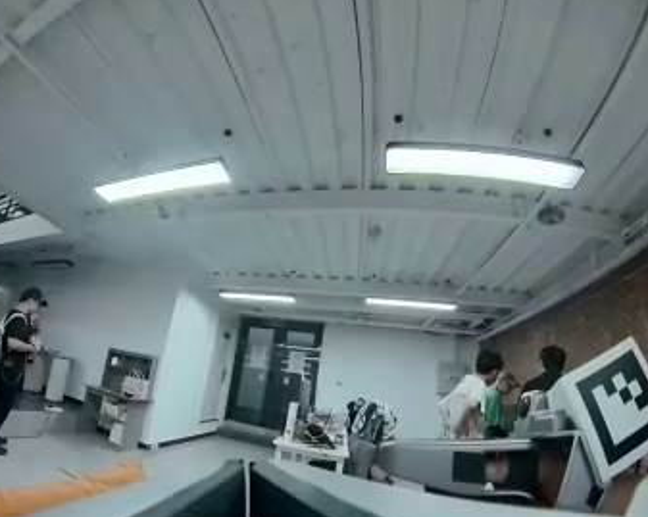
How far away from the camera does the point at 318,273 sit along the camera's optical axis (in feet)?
14.21

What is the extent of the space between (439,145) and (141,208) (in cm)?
284.1

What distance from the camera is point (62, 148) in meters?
1.95

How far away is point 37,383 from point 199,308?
3.04 metres

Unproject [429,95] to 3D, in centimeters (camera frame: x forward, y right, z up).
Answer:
(175.8, 66.5, 99.6)

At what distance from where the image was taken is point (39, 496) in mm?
207

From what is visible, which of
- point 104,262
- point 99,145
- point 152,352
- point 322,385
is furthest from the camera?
point 322,385

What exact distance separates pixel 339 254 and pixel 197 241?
6.044 ft

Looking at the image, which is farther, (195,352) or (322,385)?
(322,385)

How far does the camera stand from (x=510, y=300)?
414.7 cm

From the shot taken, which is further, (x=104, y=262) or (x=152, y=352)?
(x=104, y=262)

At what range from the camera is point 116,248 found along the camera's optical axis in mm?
3608

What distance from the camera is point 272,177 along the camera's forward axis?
8.223ft

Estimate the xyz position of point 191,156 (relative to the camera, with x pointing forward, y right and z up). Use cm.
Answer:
(225.4, -105.0, 89.2)

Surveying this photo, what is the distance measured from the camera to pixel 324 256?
3.81m

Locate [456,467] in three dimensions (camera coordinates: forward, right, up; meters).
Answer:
(0.157, 0.094, -0.128)

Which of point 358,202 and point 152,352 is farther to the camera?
point 152,352

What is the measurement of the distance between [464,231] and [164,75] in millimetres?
2900

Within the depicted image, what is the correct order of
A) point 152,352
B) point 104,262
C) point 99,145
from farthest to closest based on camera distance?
point 104,262 > point 152,352 > point 99,145

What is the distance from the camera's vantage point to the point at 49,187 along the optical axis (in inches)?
93.76

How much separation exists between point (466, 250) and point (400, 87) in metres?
2.16

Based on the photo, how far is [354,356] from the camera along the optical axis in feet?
17.82

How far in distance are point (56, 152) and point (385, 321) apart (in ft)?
18.07
